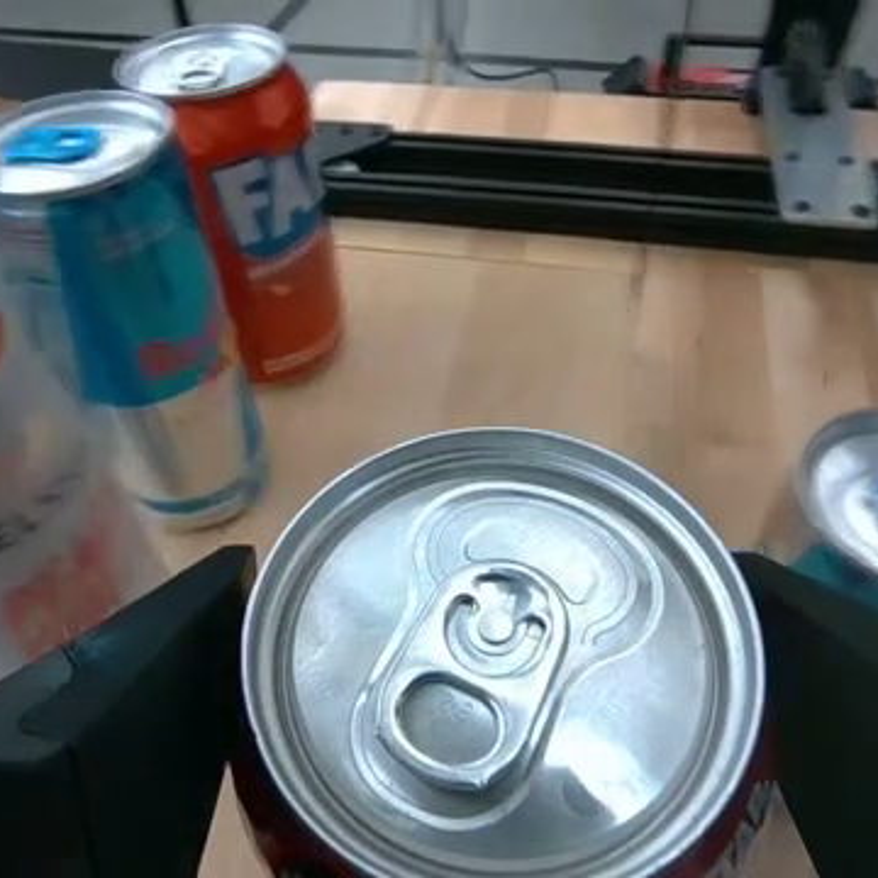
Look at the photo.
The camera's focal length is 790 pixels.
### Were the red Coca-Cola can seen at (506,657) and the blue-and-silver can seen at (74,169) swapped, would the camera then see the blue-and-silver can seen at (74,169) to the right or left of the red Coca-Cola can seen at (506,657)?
right

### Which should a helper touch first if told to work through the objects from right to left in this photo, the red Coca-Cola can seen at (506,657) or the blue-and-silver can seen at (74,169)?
the red Coca-Cola can

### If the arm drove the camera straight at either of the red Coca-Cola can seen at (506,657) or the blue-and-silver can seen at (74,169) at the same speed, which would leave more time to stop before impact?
the blue-and-silver can

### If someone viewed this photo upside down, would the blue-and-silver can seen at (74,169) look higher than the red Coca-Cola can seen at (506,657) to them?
no

